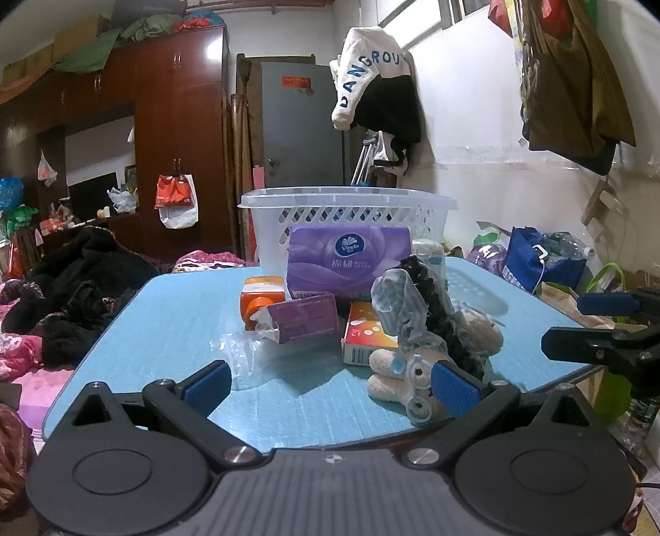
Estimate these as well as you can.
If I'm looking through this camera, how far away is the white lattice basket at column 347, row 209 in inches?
approx. 14.5 in
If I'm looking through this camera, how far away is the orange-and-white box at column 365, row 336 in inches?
approx. 10.0 in
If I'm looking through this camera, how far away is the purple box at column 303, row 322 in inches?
approx. 9.9 in
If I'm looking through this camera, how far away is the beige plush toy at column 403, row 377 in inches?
approx. 7.9 in
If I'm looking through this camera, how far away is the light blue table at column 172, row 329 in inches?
approx. 12.3 in
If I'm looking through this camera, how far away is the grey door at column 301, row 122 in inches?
approx. 104.8 in
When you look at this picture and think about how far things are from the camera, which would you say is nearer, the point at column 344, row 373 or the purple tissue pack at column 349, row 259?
the point at column 344, row 373
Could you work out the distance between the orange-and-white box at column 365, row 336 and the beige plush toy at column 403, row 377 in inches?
approx. 2.4 in
